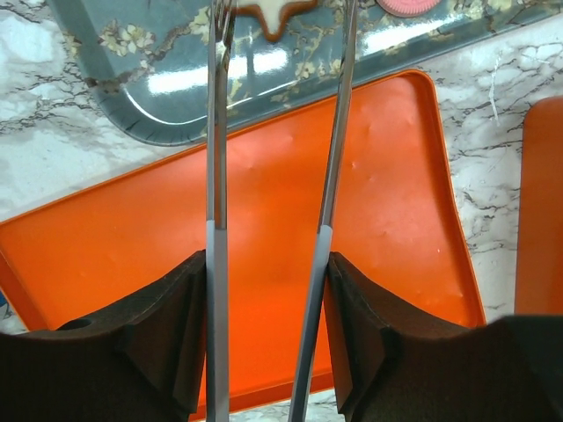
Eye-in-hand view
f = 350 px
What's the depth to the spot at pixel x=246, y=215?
0.238 meters.

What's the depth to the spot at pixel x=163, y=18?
0.199 meters.

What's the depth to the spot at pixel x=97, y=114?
0.222 meters.

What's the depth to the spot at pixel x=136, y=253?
0.250 meters.

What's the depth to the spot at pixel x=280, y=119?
0.217 meters.

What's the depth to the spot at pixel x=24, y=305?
0.260 meters.

